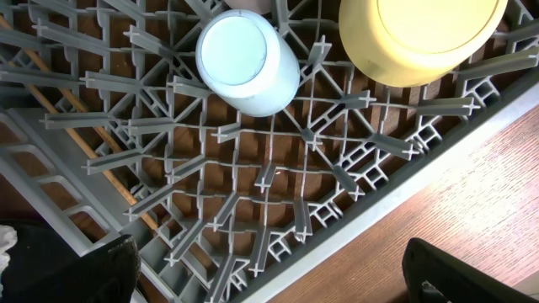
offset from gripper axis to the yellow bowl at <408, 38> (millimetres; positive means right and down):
+102, -64
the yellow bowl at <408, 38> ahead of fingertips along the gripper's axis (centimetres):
14.1
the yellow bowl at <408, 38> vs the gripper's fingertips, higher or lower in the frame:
higher
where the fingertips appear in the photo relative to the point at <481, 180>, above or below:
below
